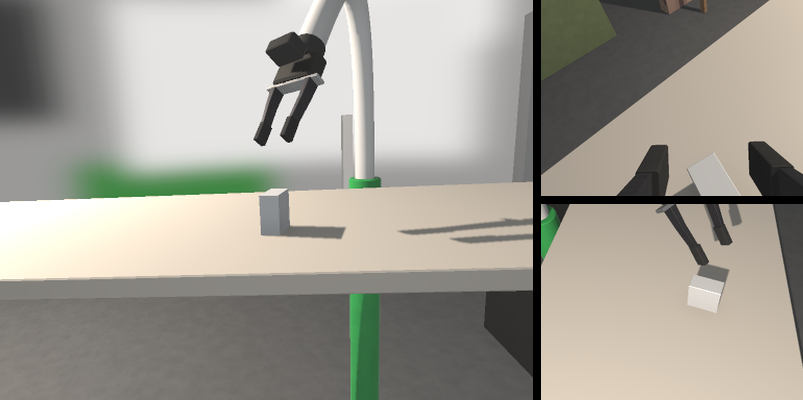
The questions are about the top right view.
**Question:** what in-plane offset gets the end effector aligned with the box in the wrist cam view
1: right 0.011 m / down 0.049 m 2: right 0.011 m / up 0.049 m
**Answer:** 1

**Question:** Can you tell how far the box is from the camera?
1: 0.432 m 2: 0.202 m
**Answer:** 2

